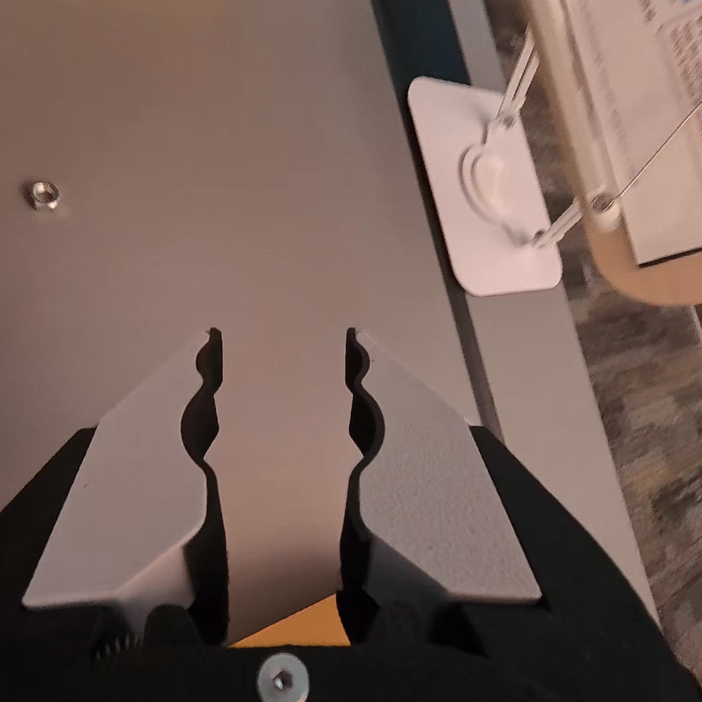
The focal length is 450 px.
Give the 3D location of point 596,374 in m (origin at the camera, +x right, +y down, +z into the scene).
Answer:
(0.914, 0.098, 1.871)

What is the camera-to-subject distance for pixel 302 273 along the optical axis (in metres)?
0.35

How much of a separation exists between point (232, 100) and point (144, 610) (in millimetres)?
375

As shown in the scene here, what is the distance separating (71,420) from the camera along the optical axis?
9.21 inches

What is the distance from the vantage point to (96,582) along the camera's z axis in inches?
2.27

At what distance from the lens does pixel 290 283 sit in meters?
0.34

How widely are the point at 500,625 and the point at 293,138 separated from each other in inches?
14.96

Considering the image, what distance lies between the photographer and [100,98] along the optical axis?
0.29m

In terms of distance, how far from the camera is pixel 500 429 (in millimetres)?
430

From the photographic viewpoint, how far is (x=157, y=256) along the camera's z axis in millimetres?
285

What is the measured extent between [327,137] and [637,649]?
0.40 meters

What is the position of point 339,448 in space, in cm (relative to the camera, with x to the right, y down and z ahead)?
(-1.2, 7.3, 33.1)

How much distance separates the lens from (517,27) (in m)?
2.16

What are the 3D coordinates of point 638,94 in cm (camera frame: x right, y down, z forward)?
(17.6, -16.1, 32.1)

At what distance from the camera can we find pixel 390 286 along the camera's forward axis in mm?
394
